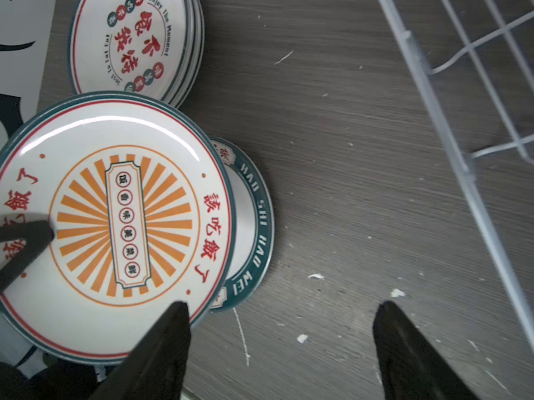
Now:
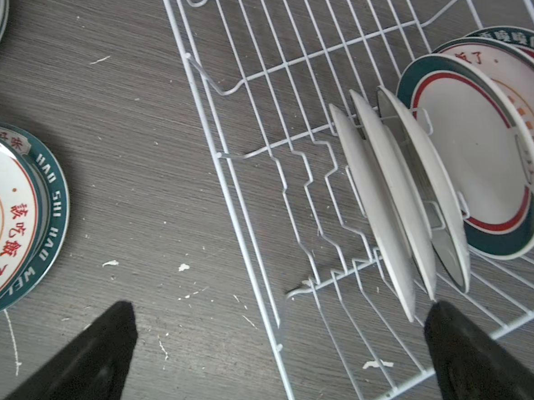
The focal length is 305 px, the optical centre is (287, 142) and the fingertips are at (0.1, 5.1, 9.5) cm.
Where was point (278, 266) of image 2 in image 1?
out of view
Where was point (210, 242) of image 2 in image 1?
[430, 267]
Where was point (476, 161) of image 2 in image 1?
out of view
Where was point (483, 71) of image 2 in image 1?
out of view
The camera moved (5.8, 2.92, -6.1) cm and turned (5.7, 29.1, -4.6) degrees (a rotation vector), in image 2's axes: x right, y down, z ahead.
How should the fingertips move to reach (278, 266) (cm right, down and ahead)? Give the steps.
In image 1: out of view, so can't triangulate
Depth by eye: about 33.9 cm
Right of the camera: about -1.0 cm
Down from the camera: about 12.9 cm
From the fingertips = (right, down, depth) - fingertips = (-1.0, 12.9, 33.9) - (0.1, 5.1, 9.5) = (-1.1, 7.8, 24.4) cm
Would closing now pinch that exact spot? no
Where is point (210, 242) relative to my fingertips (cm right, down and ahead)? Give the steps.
In image 1: (430, 267)
Lens distortion: small
Corrected for the turn = (430, 267) rotated by (-5.7, -29.1, 4.6) degrees = (257, 296)
Shift in y = 296 - 242 = 54 px
Pixels from centre = 296 - 142 = 154 px
Depth = (focal length * move down - pixels from centre * move ahead) / shift = (305 * 2.92 - 154 * (-6.1)) / 54 = (890.6 - (-939.4)) / 54 = 1830 / 54 = 33.9 cm
Right of the camera: about -8.5 cm
Down from the camera: about 10.5 cm
From the fingertips = (right, down, depth) - fingertips = (-8.5, 10.5, 33.9) - (0.1, 5.1, 9.5) = (-8.6, 5.4, 24.4) cm
Would closing now pinch that exact spot? no
